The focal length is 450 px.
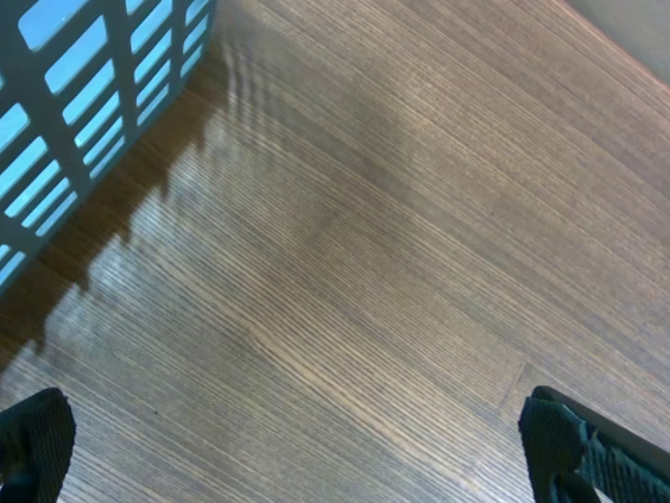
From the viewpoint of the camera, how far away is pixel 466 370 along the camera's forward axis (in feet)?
0.992

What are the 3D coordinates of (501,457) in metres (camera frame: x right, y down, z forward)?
(0.106, 0.132, 0.297)

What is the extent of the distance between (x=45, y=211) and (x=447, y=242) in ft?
0.792

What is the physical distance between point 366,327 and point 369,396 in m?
0.042

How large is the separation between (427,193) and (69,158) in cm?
22.6

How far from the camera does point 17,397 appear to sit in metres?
0.228

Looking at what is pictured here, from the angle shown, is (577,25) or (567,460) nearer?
(567,460)

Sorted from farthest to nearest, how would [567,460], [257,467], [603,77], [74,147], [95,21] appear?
[603,77] > [257,467] > [74,147] > [95,21] > [567,460]

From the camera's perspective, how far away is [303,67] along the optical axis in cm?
31.6

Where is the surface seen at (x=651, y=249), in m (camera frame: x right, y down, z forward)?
(0.242, -0.002, 0.366)

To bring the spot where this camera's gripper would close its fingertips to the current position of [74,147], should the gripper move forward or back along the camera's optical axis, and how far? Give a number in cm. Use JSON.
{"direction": "forward", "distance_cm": 7.7}

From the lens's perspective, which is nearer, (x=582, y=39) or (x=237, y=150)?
(x=237, y=150)

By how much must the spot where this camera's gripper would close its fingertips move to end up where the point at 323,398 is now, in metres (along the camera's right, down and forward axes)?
(0.001, 0.055, 0.178)

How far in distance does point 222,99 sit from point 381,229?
136 mm

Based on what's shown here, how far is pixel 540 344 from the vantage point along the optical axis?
0.322 m

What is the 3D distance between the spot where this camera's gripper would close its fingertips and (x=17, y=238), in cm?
15.5

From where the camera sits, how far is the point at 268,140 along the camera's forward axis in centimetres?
29.8

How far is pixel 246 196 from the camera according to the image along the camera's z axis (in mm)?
286

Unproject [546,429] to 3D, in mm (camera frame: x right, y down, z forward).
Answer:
(41, 34, 90)

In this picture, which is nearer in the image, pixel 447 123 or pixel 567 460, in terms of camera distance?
pixel 567 460

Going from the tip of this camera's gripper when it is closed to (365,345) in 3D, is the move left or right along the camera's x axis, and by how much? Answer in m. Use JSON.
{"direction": "right", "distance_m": 0.027}

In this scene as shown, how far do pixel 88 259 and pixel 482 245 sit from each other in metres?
0.256

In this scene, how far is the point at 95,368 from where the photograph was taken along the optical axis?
0.242 meters

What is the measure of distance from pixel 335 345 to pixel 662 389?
0.246 meters

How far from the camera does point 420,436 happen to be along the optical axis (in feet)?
0.935

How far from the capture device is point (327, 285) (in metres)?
0.288

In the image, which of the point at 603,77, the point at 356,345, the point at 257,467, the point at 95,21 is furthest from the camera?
the point at 603,77
